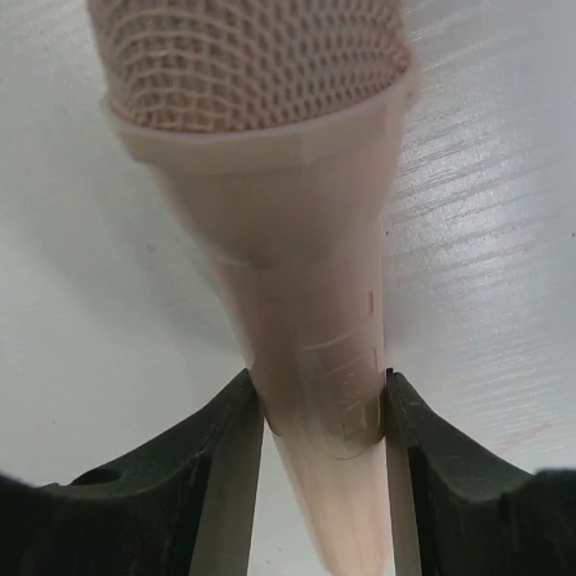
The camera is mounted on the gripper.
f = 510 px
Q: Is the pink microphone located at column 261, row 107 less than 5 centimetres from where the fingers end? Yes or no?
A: No
